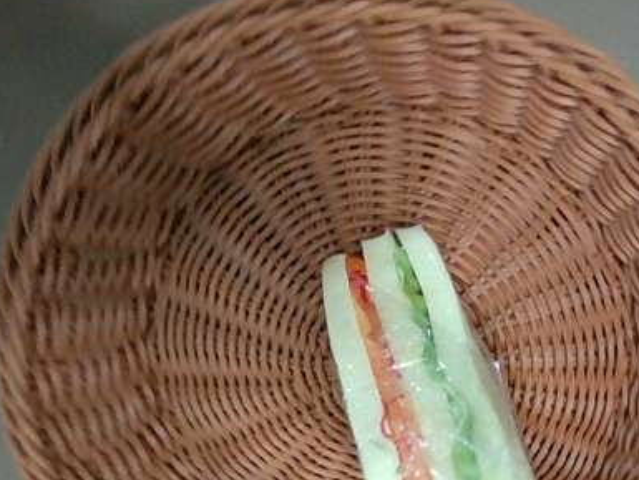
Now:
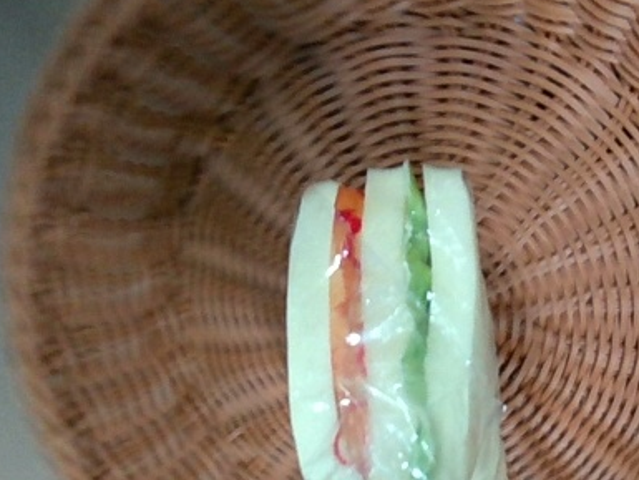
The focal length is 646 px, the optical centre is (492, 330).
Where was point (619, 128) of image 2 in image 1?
[495, 167]
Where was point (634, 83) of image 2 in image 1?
[497, 128]
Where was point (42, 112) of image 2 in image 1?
[7, 292]
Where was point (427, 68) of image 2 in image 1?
[322, 162]
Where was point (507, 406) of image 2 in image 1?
hidden
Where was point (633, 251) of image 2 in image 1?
[536, 264]
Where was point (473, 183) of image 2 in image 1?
hidden
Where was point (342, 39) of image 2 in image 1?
[244, 157]
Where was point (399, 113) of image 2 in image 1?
[309, 205]
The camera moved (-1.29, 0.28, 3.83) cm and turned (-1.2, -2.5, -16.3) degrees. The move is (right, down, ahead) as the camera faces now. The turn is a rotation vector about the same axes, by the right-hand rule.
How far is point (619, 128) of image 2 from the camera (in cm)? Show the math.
Same point in image 1: (495, 167)
Lens distortion: small
With the camera's turn undone = (495, 167) rotated by (1.2, 2.5, 16.3) degrees = (571, 164)
Shift in x = 571 - 619 = -48 px
Pixels from centre = 571 - 492 = 79 px
Depth = (focal length * move right - pixels from centre * move ahead) / shift = (646 * (-1.29) - 79 * 3.83) / (-48) = (-833.34 - 302.57) / (-48) = -1135.91 / (-48) = 23.7 cm
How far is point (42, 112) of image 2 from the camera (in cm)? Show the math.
Same point in image 1: (7, 292)
Lens distortion: small
With the camera's turn undone = (7, 292) rotated by (1.2, 2.5, 16.3) degrees = (79, 153)
Shift in y = 153 - 112 = 41 px
Pixels from centre = 153 - 330 = -177 px
Depth = (focal length * move down - pixels from centre * move ahead) / shift = (646 * 0.28 - (-177) * 3.83) / 41 = (180.88 - (-677.91)) / 41 = 858.79 / 41 = 20.9 cm
